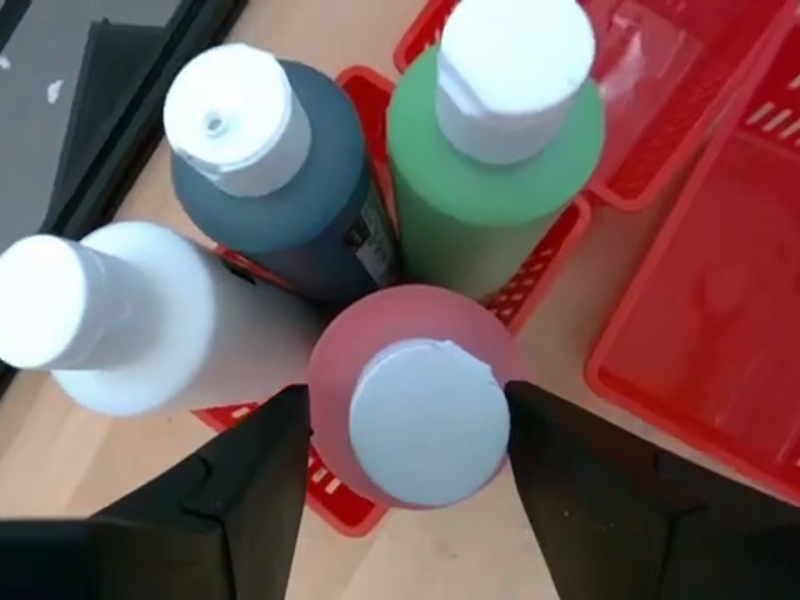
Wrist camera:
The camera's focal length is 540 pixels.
> If a strip of tape covers one side edge of the picture far enough to hide the bottle at (124,310) but not the white cap at (517,50), which edge is it on: right or left?
left
> In a copy of this image mirrored left-to-right, is the bottle at (124,310) to the left or right of the white cap at (517,50)?
right
